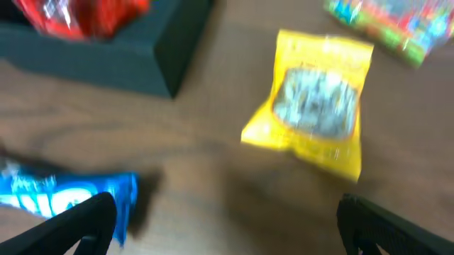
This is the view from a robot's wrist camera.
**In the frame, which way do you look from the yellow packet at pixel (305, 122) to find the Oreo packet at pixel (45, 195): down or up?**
Down

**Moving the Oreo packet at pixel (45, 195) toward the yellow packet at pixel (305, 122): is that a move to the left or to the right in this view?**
Right

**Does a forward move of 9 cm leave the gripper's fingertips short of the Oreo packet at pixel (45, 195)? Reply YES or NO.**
NO

